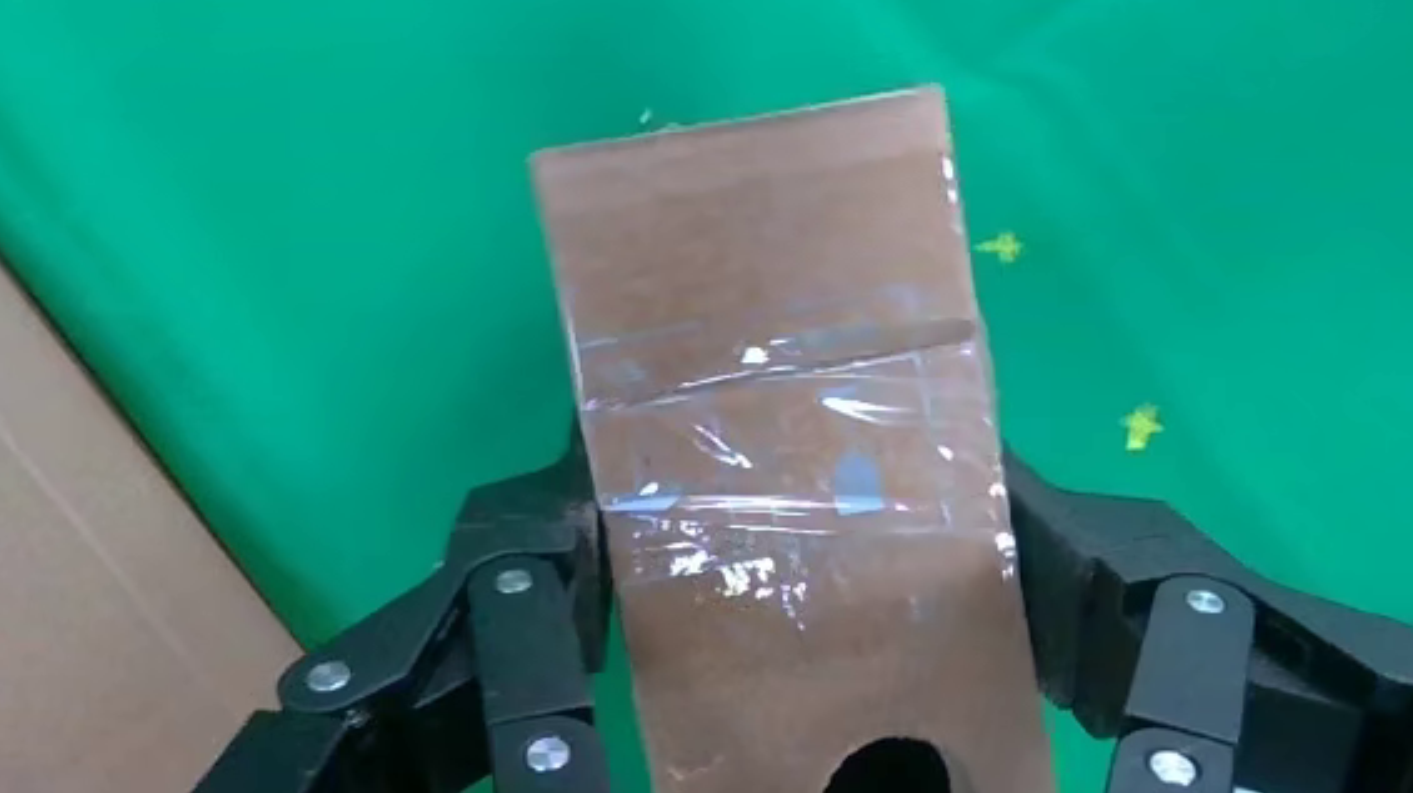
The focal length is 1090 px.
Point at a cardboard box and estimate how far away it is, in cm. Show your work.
Location: (759, 238)
Edges: (616, 573), (1005, 504)
Span in pixels = √((1005 − 616)² + (573 − 504)²) = 395 px
True span ≈ 5.1 cm
Depth = focal length × true span ÷ span in pixels = 1090 × 5.1 ÷ 395 = 14.1 cm
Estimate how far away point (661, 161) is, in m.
0.139
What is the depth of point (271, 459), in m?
0.359
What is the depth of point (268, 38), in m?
0.345
